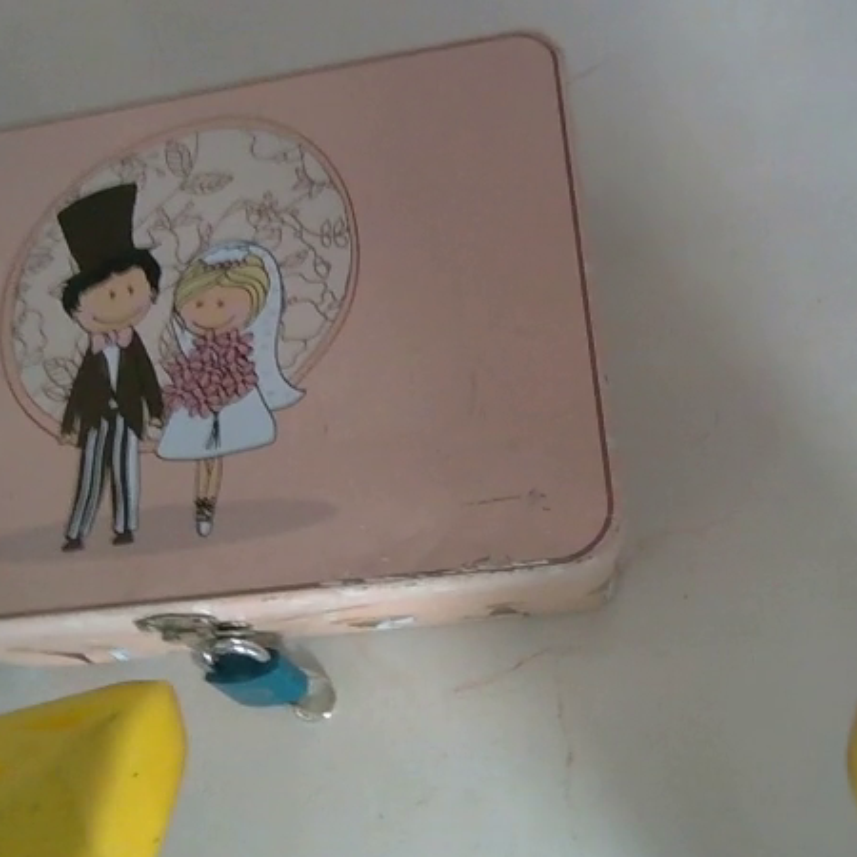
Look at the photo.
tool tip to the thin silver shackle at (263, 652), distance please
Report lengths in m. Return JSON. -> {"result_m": 0.158}
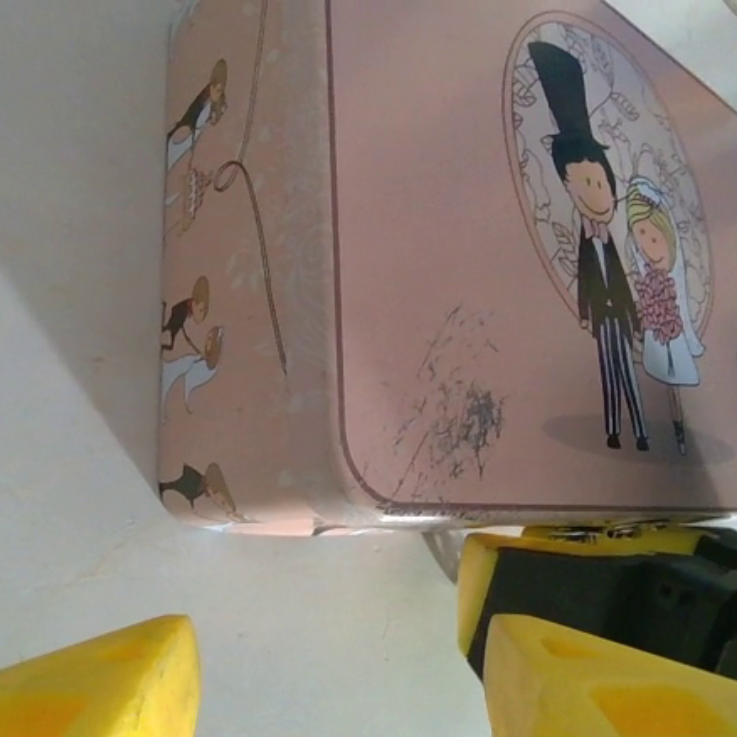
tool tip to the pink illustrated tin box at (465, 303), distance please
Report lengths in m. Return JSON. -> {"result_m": 0.087}
